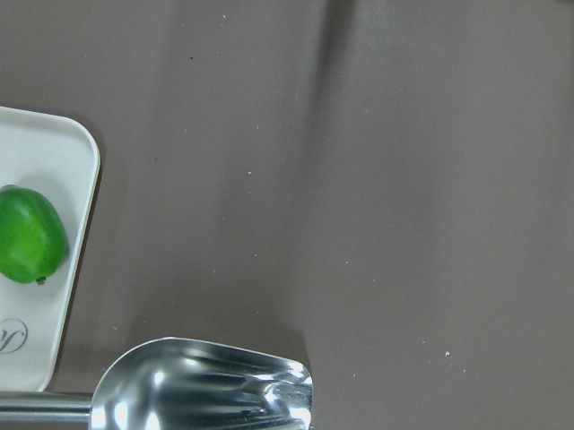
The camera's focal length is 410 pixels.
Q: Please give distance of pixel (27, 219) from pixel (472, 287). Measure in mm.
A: 319
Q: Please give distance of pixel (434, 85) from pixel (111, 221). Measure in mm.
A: 273
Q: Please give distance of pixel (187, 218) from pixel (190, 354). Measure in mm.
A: 100
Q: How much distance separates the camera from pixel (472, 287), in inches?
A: 12.3
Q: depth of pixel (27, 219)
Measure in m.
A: 0.278
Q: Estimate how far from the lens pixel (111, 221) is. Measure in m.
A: 0.320
